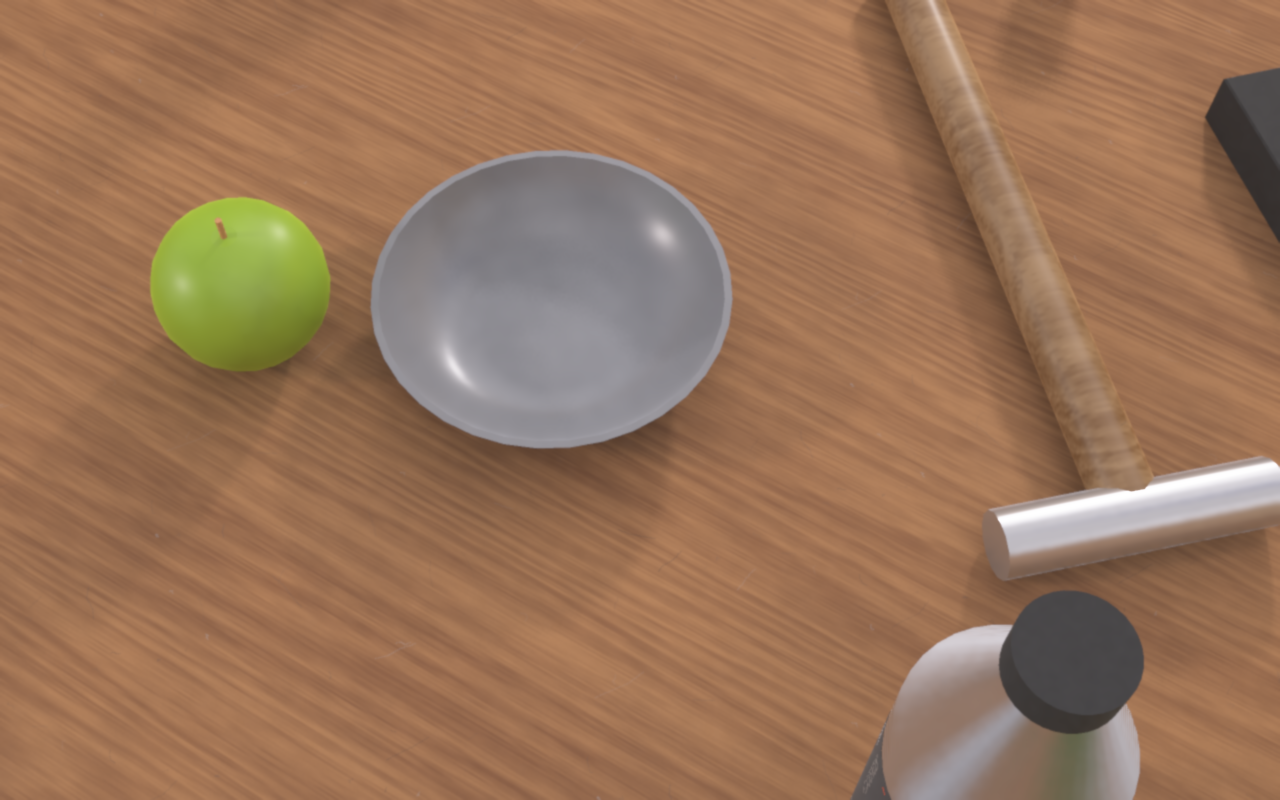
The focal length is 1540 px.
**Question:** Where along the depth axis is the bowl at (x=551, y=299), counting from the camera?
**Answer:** 0.639 meters

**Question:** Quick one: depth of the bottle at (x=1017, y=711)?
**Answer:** 0.361 meters

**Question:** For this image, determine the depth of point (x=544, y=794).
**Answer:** 0.537 meters

